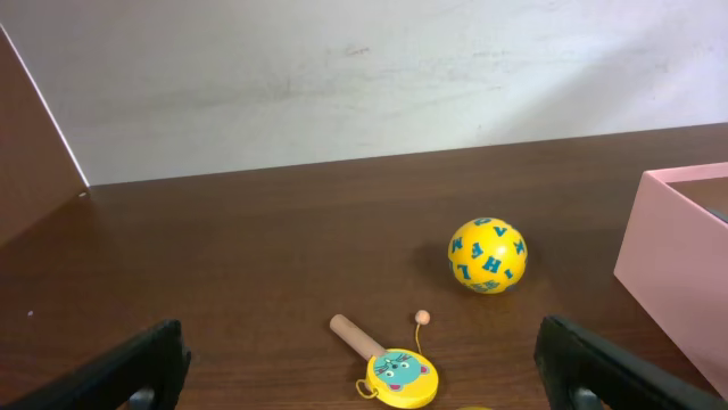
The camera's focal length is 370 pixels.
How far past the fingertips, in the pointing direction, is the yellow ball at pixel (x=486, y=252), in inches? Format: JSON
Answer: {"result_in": 7.1}
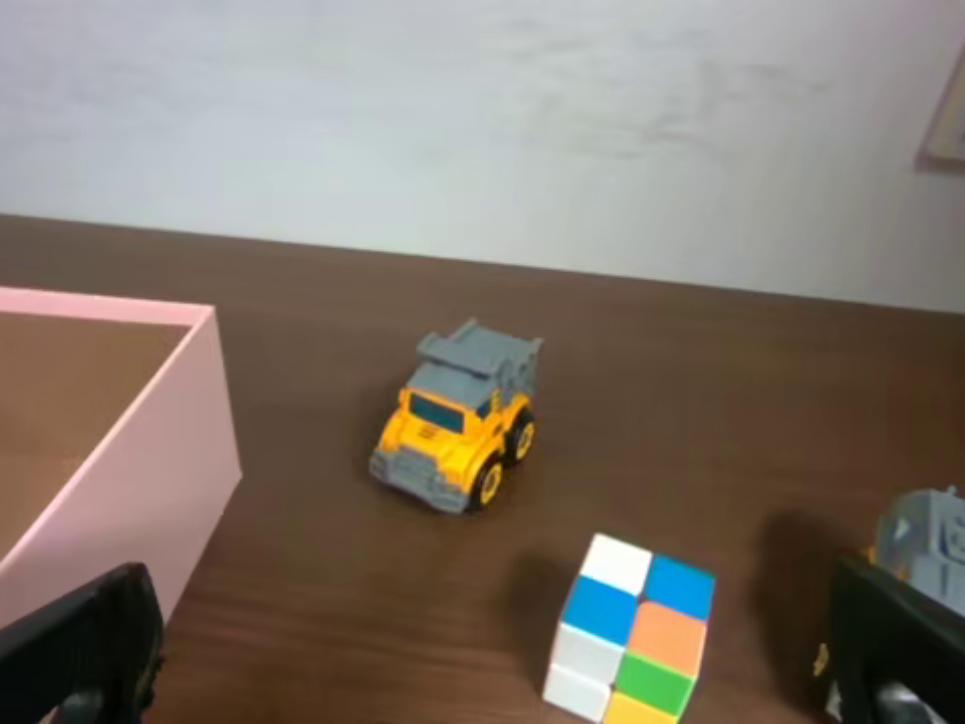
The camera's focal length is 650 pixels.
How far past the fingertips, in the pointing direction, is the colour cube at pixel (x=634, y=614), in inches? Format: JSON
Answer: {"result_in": 4.2}
